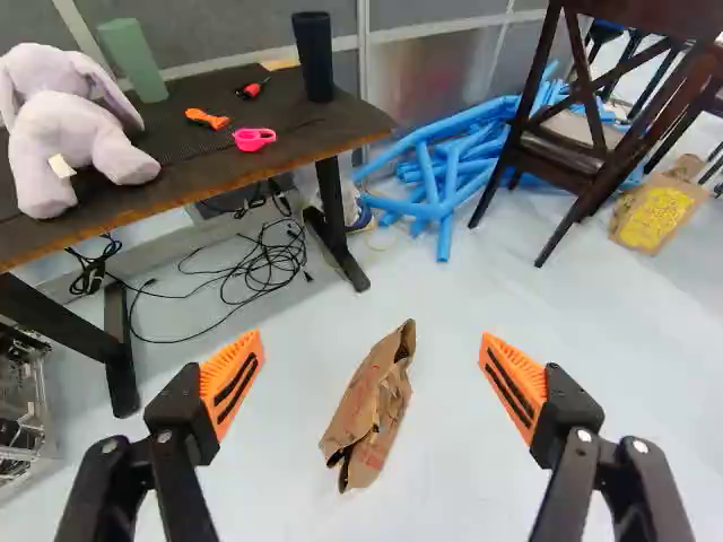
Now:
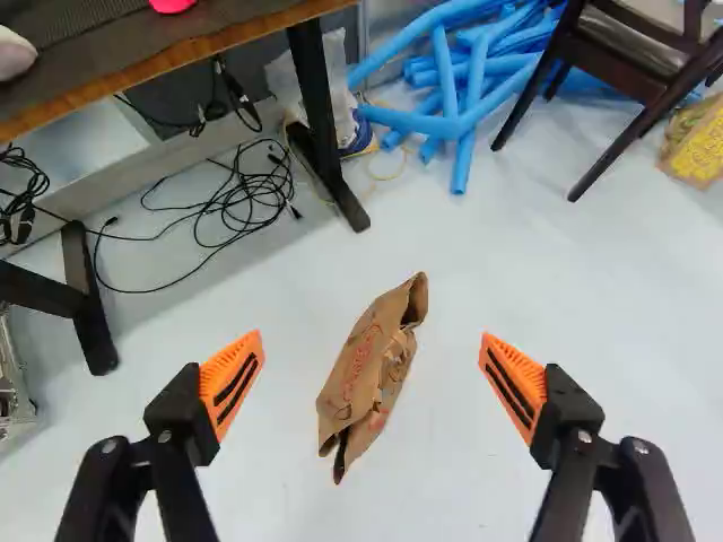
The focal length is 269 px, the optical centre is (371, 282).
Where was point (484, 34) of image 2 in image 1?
[456, 145]
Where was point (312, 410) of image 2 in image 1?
[315, 453]
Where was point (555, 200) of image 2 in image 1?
[523, 266]
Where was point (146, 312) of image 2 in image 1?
[170, 360]
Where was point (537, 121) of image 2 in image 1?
[503, 206]
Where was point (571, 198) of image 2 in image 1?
[537, 264]
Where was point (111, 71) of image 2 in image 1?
[213, 184]
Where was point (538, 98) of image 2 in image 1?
[501, 189]
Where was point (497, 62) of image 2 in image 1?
[467, 165]
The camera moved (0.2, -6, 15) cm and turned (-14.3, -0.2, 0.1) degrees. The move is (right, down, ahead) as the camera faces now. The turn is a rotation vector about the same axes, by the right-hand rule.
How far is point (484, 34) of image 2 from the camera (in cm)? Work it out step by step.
Match in image 1: (456, 145)
Lens distortion: too large to triangulate
Estimated depth ≈ 104.3 cm
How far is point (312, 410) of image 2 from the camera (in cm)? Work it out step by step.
Match in image 1: (315, 453)
Lens distortion: small
Without the rotation = (315, 453) rotated by (14.3, 0.2, -0.1) degrees = (322, 370)
Disparity in y = 370 - 410 = -40 px
Pixels from centre = 370 - 282 = 88 px
Depth = (focal length * move down - pixels from centre * move ahead) / disparity = (269 * (-6) - 88 * 15) / (-40) = (-1614 - 1320) / (-40) = -2934 / (-40) = 73.3 cm
